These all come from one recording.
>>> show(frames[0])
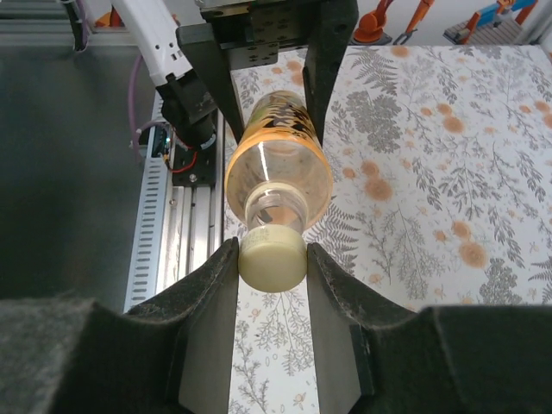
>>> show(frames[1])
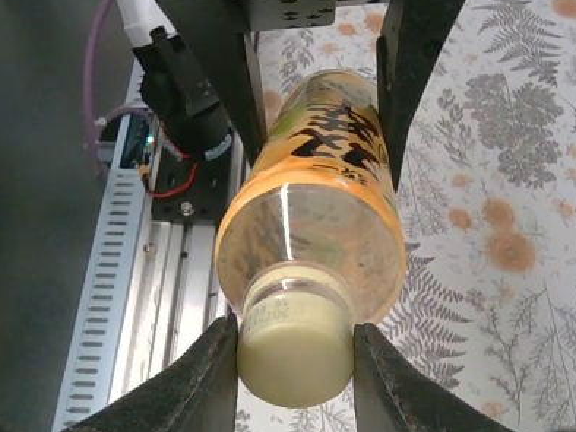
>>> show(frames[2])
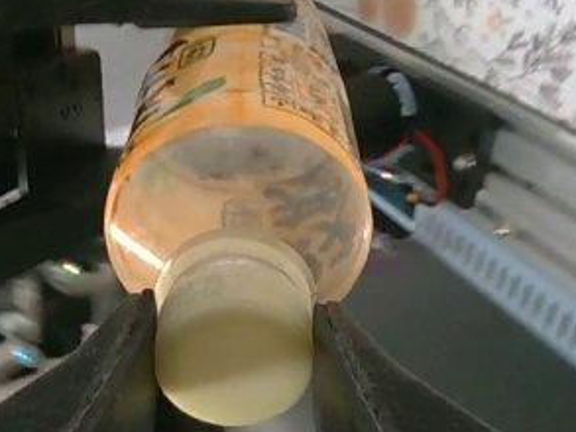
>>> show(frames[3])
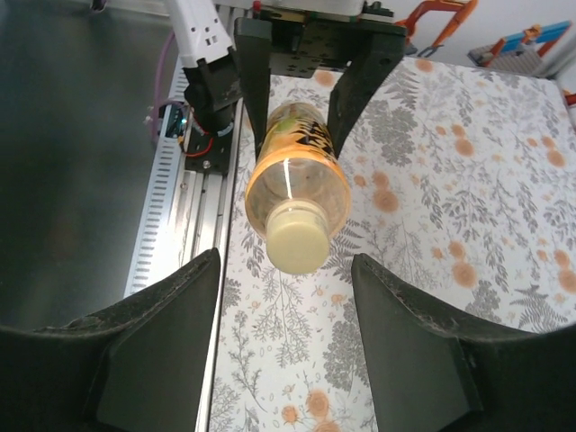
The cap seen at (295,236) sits 16.1 cm from the camera.
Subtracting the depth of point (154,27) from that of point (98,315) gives -61.3 cm.
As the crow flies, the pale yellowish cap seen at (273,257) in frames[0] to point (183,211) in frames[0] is 42.4 cm.
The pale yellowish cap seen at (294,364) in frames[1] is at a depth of 13.7 cm.
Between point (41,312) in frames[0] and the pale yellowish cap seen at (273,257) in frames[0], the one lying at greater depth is the pale yellowish cap seen at (273,257) in frames[0].
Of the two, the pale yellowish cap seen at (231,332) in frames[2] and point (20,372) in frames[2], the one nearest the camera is the pale yellowish cap seen at (231,332) in frames[2].
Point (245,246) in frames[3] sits 53.4 cm from the camera.
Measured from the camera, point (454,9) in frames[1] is 19.8 cm away.
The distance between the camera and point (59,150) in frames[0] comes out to 58.2 cm.
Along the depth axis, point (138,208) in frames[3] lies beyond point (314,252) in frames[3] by 36.8 cm.
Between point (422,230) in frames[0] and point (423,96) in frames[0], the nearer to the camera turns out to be point (422,230) in frames[0].
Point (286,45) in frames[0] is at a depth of 24.4 cm.
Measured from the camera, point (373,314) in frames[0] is 7.2 cm away.
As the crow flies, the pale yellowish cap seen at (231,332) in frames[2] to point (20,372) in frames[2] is 129.8 cm.
